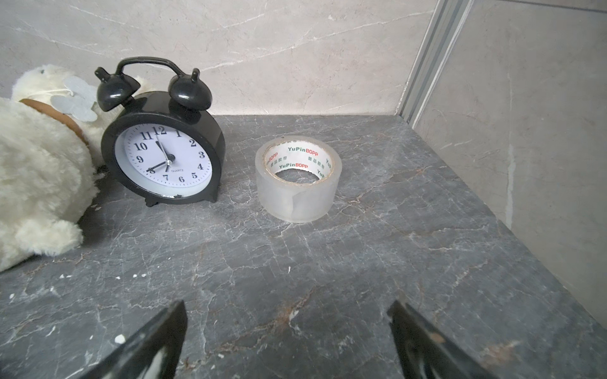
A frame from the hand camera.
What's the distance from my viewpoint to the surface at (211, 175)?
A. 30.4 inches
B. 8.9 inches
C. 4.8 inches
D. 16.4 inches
B. 8.9 inches

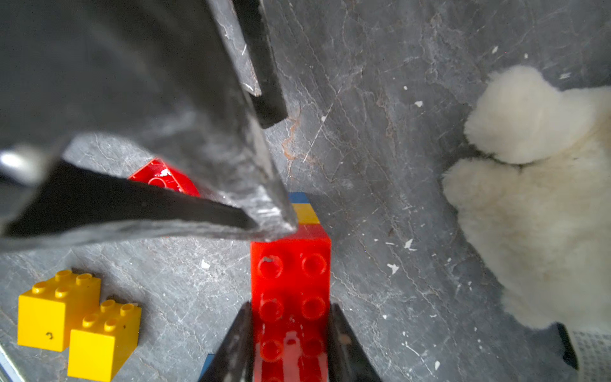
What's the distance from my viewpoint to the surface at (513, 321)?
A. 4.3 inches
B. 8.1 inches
B. 8.1 inches

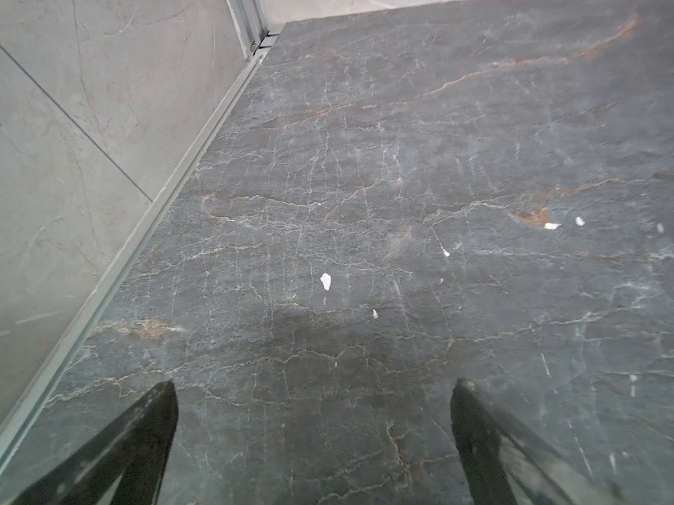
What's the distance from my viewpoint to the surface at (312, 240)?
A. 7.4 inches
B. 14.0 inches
A. 7.4 inches

